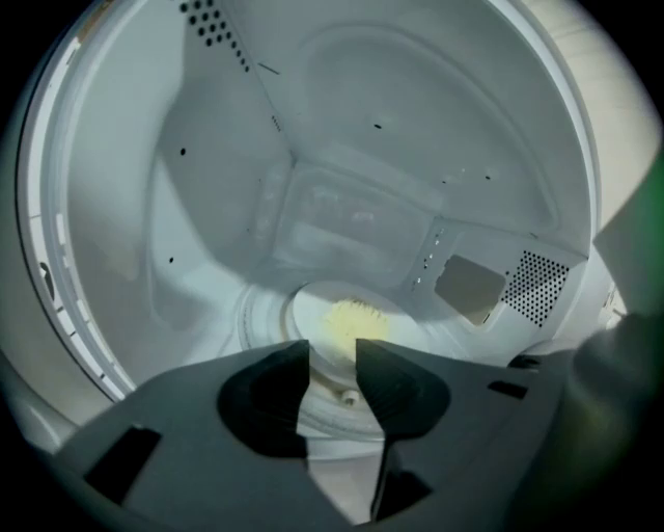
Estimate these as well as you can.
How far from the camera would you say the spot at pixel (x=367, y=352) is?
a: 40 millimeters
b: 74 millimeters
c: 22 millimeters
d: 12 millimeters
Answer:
b
